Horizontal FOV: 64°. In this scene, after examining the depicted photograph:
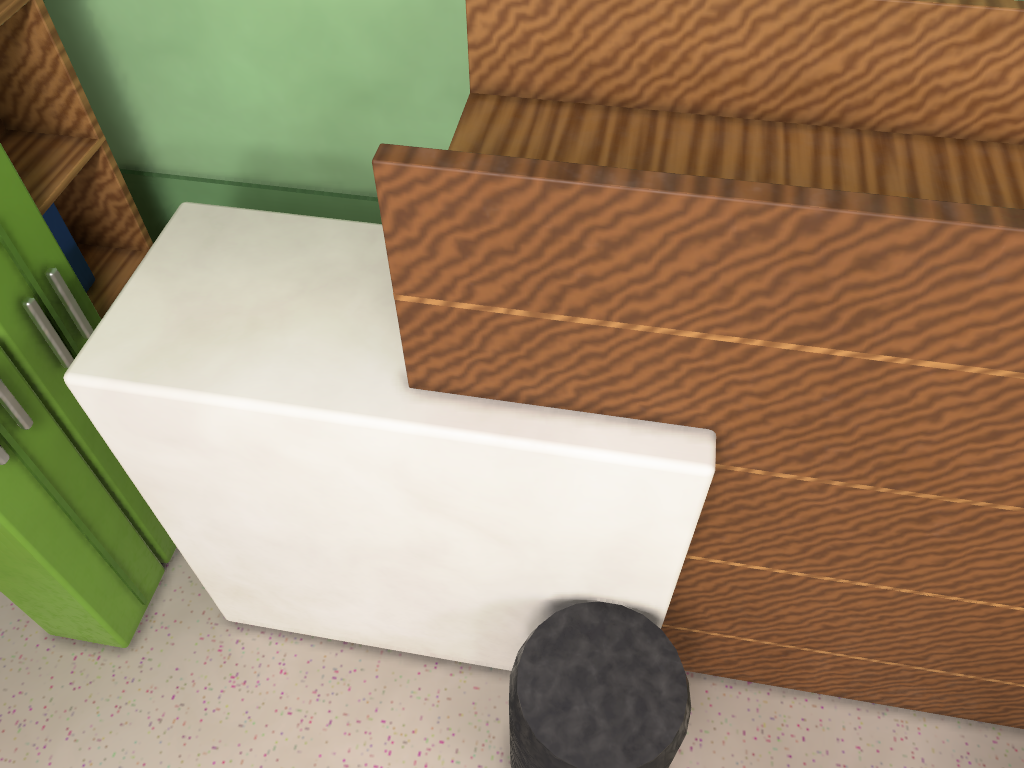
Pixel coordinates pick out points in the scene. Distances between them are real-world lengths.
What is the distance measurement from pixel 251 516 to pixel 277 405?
0.51 m

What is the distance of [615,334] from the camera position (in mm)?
1437

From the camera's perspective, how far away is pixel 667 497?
1.62m

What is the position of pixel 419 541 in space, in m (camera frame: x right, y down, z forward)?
(-0.223, 0.380, 1.966)

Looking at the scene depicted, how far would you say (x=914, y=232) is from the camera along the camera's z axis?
1166 mm

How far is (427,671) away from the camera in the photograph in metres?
2.55

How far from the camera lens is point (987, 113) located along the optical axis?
168.9 cm

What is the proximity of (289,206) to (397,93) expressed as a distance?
58.5 centimetres

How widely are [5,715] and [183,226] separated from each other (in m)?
1.65

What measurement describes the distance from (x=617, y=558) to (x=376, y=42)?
1.45 metres

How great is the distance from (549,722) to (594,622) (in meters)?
0.26

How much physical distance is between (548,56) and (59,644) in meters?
2.33

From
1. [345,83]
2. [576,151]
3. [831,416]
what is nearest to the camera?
[831,416]

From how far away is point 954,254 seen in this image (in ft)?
3.88

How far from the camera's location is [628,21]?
1.67 meters

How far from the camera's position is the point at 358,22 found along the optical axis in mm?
2095

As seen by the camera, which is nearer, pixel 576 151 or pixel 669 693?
pixel 576 151

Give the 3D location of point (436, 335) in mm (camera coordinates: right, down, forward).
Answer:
(-141, -91, 1524)

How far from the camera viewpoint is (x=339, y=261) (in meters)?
1.91

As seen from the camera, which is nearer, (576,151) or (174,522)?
(576,151)

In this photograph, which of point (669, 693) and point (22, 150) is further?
point (22, 150)

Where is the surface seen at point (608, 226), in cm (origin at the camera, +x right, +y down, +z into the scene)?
(14.9, -24.3, 125.5)

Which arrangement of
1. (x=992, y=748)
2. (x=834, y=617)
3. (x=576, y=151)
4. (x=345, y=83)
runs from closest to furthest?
(x=576, y=151) → (x=834, y=617) → (x=345, y=83) → (x=992, y=748)
